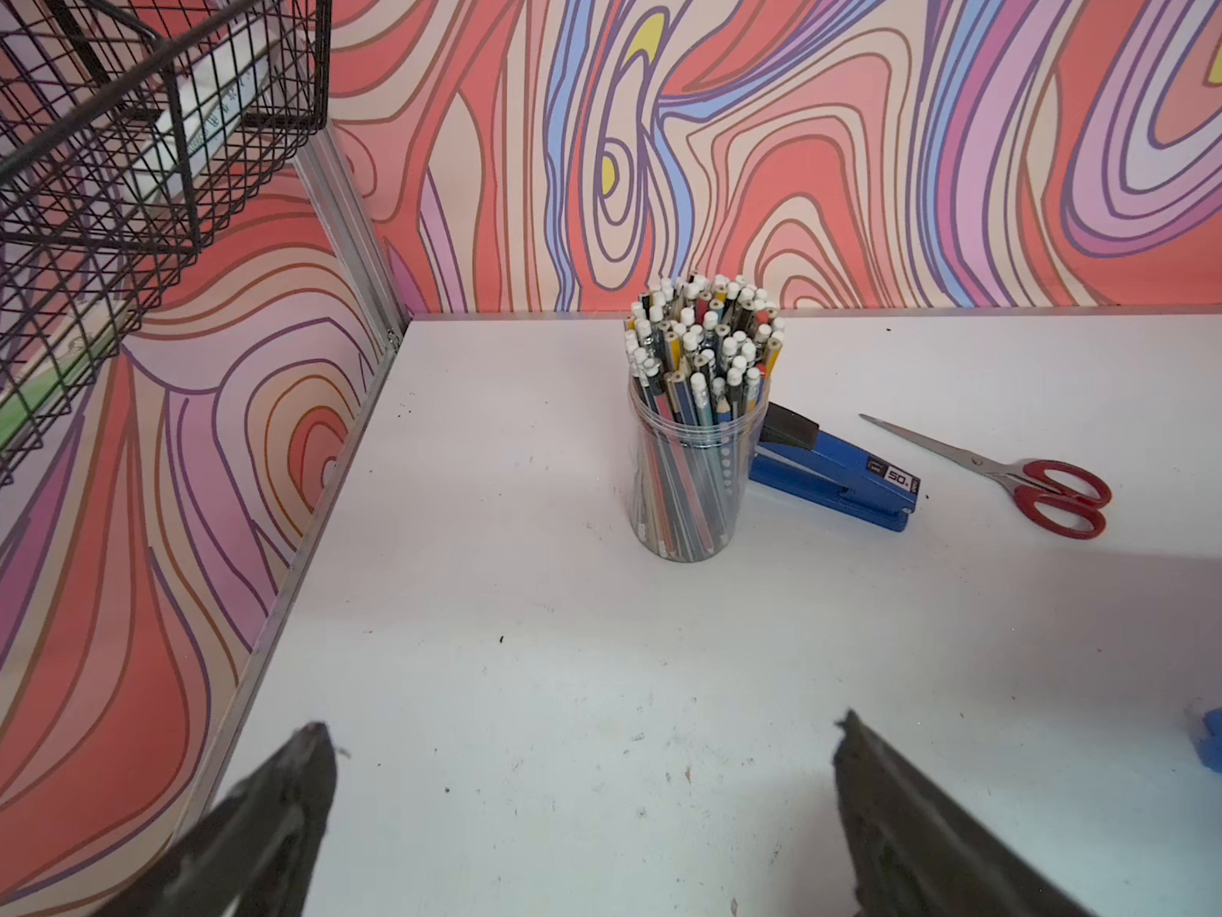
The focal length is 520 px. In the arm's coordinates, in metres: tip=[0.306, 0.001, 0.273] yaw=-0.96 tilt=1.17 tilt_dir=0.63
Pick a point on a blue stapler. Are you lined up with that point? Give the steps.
Blue stapler: at (836, 476)
Spot straight below the gripper: (606, 872)
Error right in the image: about 0.186 m
Error up in the image: about 0.224 m
Image right, in the arm's axes = (cos(yaw), sin(yaw)) = (cos(-0.96), sin(-0.96)) = (0.574, -0.819)
Image up, in the arm's axes = (-sin(yaw), cos(yaw)) = (0.819, 0.574)
Move = error right * image right + error up * image up = 0.186 * (0.574, -0.819) + 0.224 * (0.819, 0.574) = (0.290, -0.024) m
Target = tip + move = (0.306, 0.001) + (0.290, -0.024) = (0.596, -0.023) m
Length of the move = sqrt(0.290^2 + (-0.024)^2) = 0.291 m
Lined up (within 0.02 m)? 0.291 >= 0.02, so no
